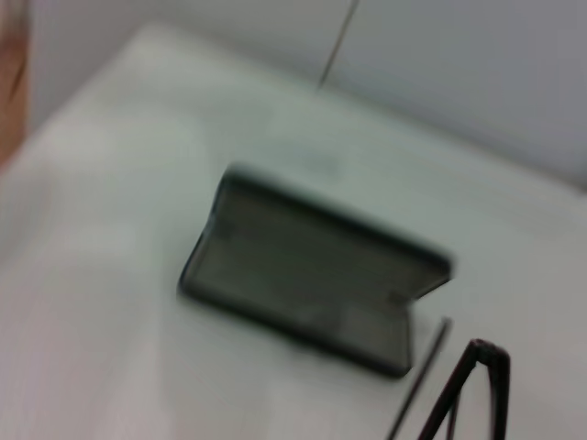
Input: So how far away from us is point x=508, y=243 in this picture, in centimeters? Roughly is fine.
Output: Roughly 62 centimeters.
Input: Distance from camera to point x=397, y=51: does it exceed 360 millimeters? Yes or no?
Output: yes
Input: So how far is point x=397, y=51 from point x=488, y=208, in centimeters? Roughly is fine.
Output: Roughly 23 centimeters in a straight line.
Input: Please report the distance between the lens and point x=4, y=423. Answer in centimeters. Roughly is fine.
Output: The camera is 31 centimeters from point x=4, y=423.
